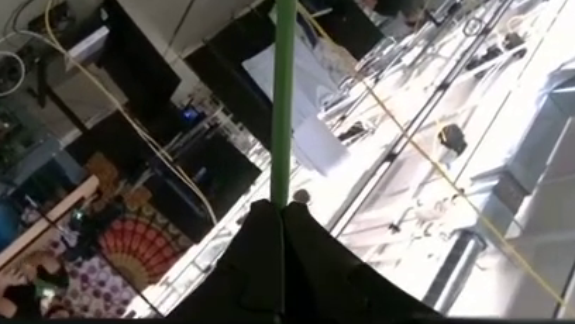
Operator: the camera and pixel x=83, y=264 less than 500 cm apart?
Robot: Yes.
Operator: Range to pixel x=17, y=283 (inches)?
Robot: 109.2 in or so.
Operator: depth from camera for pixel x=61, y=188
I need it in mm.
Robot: Pixel x=61, y=188 sits about 2733 mm away.
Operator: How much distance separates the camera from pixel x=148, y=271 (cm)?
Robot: 314.9 cm, roughly.
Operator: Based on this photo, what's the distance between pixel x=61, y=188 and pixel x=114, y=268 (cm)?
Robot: They're about 69.5 cm apart.
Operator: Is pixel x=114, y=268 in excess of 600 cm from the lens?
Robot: No.
